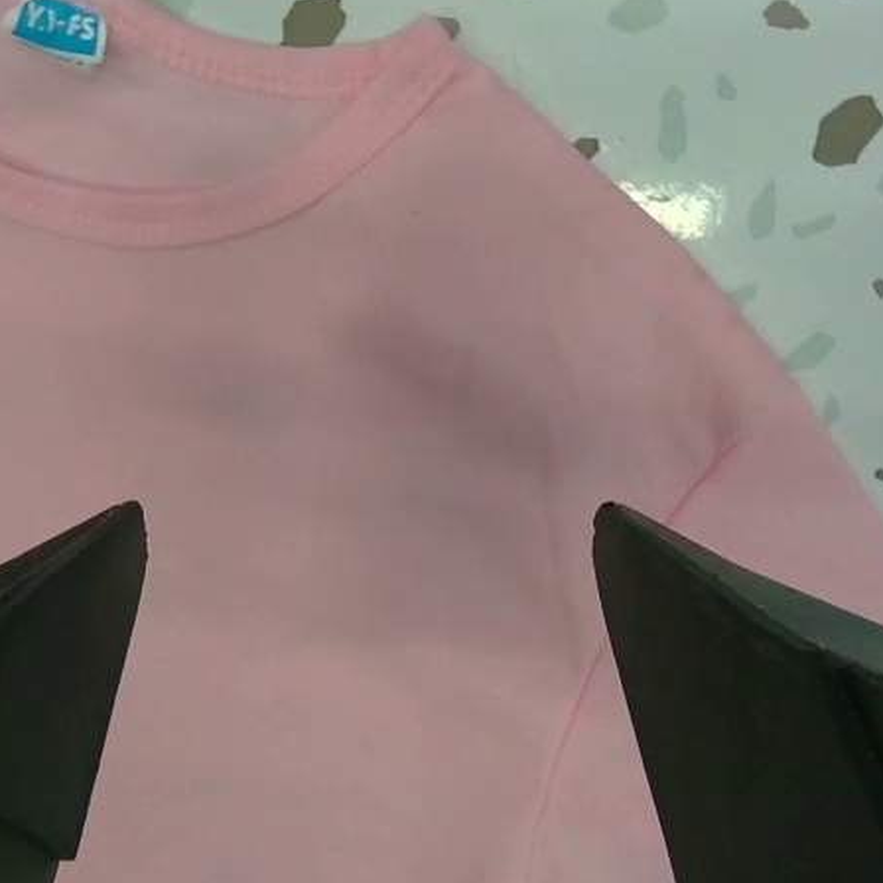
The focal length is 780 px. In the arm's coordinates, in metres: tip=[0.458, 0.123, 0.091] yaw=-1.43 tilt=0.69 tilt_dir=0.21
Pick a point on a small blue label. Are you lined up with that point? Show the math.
Small blue label: at (56, 26)
Going straight down, the gripper lands at: (385, 440)
Offset right in the image ~ -0.083 m
Offset up in the image ~ 0.111 m
Image right, in the arm's axes = (cos(yaw), sin(yaw)) = (cos(-1.43), sin(-1.43)) = (0.140, -0.990)
Image up, in the arm's axes = (-sin(yaw), cos(yaw)) = (0.990, 0.140)
Move = offset right * image right + offset up * image up = -0.083 * (0.140, -0.990) + 0.111 * (0.990, 0.140) = (0.098, 0.098) m
New position = tip + move = (0.458, 0.123) + (0.098, 0.098) = (0.556, 0.221) m
Length of the move = sqrt(0.098**2 + 0.098**2) = 0.139 m
Lined up (within 0.02 m)? 0.139 >= 0.02, so no
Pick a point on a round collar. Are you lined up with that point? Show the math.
Round collar: at (221, 209)
Going straight down, the gripper lands at: (385, 440)
Offset right in the image ~ -0.044 m
Offset up in the image ~ 0.065 m
Image right, in the arm's axes = (cos(yaw), sin(yaw)) = (cos(-1.43), sin(-1.43)) = (0.140, -0.990)
Image up, in the arm's axes = (-sin(yaw), cos(yaw)) = (0.990, 0.140)
Move = offset right * image right + offset up * image up = -0.044 * (0.140, -0.990) + 0.065 * (0.990, 0.140) = (0.058, 0.053) m
New position = tip + move = (0.458, 0.123) + (0.058, 0.053) = (0.516, 0.176) m
Length of the move = sqrt(0.058**2 + 0.053**2) = 0.079 m
Lined up (within 0.02 m)? 0.079 >= 0.02, so no
